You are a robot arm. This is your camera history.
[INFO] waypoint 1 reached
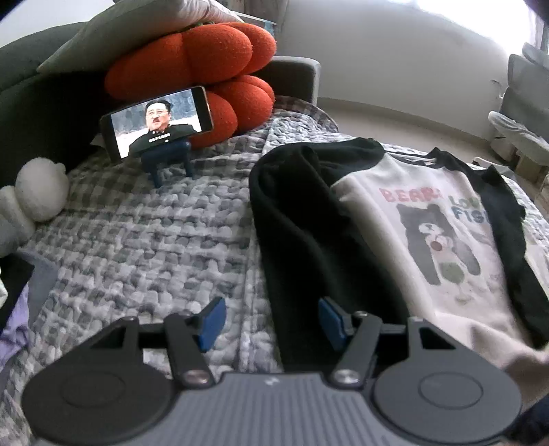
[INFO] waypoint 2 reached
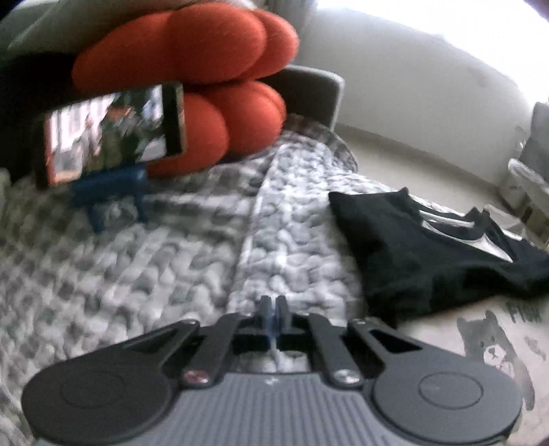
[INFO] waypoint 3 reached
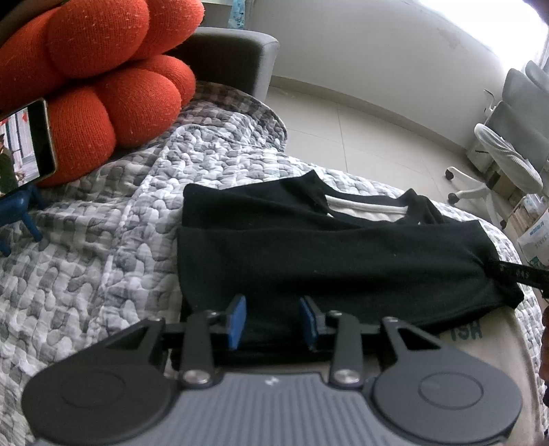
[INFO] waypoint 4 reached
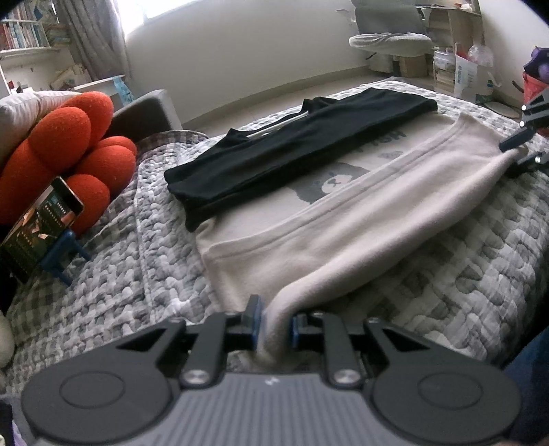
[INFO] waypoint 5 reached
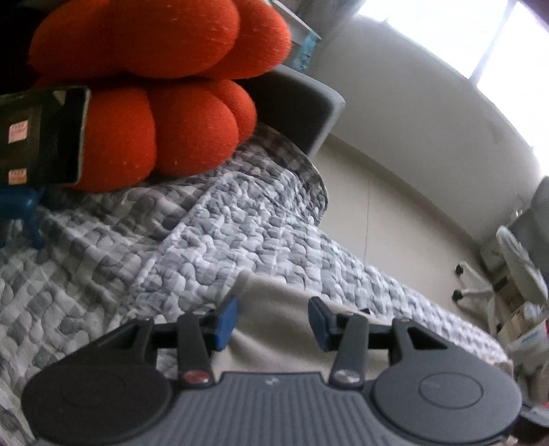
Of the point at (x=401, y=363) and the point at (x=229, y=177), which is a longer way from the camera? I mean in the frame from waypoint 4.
In terms of distance to the camera, between the point at (x=401, y=363) and the point at (x=229, y=177) the larger belongs to the point at (x=229, y=177).
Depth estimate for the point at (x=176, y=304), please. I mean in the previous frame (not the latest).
Along the camera's viewing axis, the point at (x=176, y=304) is 19.8 cm out.
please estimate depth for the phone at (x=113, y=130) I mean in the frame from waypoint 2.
Measured from the camera, the phone at (x=113, y=130) is 18.8 cm away.
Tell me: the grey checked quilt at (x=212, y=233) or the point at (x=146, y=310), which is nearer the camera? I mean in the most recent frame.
Comparing how far the grey checked quilt at (x=212, y=233) and the point at (x=146, y=310) are from the camera, the nearer is the point at (x=146, y=310).
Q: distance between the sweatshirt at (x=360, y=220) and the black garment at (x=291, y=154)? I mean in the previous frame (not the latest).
Measured point to point, the sweatshirt at (x=360, y=220) and the black garment at (x=291, y=154) are 12.9 cm apart.
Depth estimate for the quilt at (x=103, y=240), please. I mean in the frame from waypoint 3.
From the lens, the quilt at (x=103, y=240) is about 19.1 cm away.
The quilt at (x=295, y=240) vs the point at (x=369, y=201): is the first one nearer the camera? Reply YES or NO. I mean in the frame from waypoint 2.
YES.
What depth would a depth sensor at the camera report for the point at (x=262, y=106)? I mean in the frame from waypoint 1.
The distance from the camera to the point at (x=262, y=106) comes out to 45.1 cm.
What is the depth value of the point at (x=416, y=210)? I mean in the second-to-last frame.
The point at (x=416, y=210) has a depth from the camera of 18.7 cm.
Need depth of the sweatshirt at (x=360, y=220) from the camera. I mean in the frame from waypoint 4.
The estimated depth of the sweatshirt at (x=360, y=220) from the camera is 19.6 cm.
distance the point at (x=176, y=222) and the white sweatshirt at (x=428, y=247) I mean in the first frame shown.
Going straight from the point at (x=176, y=222) to the white sweatshirt at (x=428, y=247) covers 29.1 cm.
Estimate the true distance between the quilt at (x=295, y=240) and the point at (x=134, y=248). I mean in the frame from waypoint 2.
The segment joining the quilt at (x=295, y=240) and the point at (x=134, y=248) has a length of 14.4 cm.
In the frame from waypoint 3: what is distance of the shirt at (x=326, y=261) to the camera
The shirt at (x=326, y=261) sits 19.5 cm from the camera.
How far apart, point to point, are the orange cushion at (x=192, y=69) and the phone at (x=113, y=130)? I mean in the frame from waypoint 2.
The 3D distance between the orange cushion at (x=192, y=69) and the phone at (x=113, y=130) comes to 12.7 cm.
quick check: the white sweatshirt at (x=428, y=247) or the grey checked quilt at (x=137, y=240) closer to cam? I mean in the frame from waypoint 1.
Comparing the white sweatshirt at (x=428, y=247) and the grey checked quilt at (x=137, y=240), the smaller distance from the camera belongs to the white sweatshirt.
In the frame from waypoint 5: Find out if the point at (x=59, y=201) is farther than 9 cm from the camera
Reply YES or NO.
YES.
